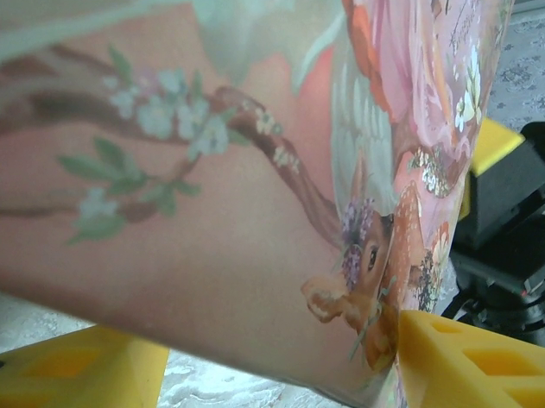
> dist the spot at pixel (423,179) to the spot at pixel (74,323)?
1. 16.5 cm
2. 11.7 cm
2
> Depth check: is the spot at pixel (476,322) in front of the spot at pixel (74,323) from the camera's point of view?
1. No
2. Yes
1
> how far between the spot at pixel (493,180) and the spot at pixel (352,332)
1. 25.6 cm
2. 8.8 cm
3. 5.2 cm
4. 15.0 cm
4
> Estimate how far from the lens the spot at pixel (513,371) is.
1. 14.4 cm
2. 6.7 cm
2
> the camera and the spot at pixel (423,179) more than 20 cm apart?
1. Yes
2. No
2
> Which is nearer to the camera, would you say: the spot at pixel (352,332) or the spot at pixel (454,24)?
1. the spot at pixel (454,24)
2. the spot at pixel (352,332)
2
